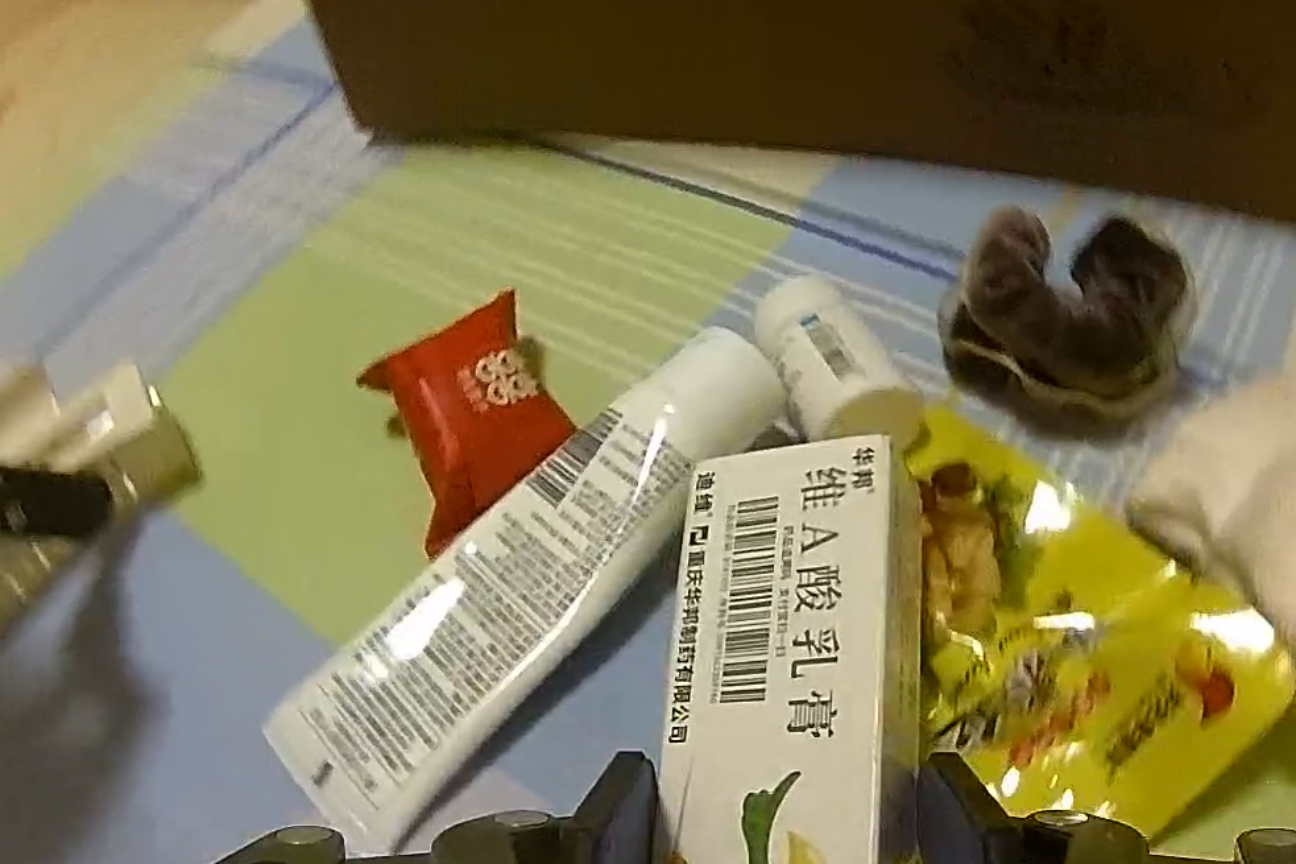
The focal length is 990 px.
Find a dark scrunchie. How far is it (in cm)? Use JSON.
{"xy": [1065, 313], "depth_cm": 21.7}
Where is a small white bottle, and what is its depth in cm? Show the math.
Position in the image: (833, 360)
Edge pixels: (791, 406), (879, 340)
Apparent size = sqrt((879 - 791)^2 + (406 - 340)^2) = 110 px
True size: about 2.5 cm
Depth = focal length * true size / apparent size = 990 * 2.5 / 110 = 22.5 cm
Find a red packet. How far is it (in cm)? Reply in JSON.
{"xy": [473, 405], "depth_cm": 21.7}
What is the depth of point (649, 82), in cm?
28.1
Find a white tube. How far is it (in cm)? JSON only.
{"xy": [510, 562], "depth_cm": 20.8}
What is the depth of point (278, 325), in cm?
27.1
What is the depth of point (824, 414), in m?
0.215
